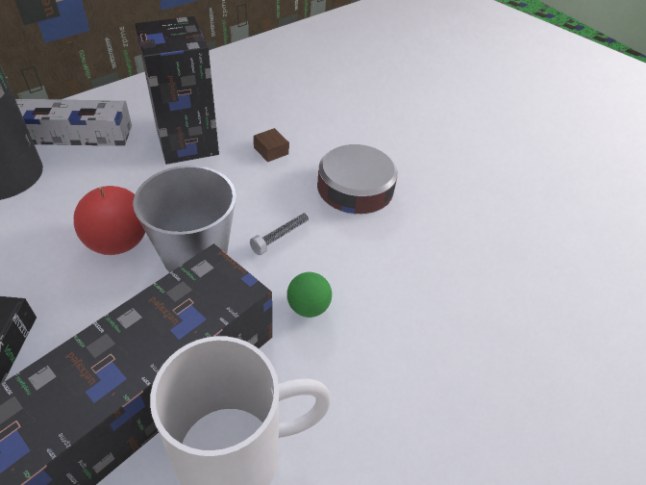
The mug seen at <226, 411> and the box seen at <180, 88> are 33.0 centimetres apart.
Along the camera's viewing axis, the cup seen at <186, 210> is 49.7 centimetres out.
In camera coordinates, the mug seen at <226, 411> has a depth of 39.0 centimetres.
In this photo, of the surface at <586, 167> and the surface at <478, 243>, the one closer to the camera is the surface at <478, 243>.
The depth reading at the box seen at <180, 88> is 52.7 centimetres.
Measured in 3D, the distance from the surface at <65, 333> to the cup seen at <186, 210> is 15.6 centimetres.
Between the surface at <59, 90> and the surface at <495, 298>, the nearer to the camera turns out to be the surface at <495, 298>.
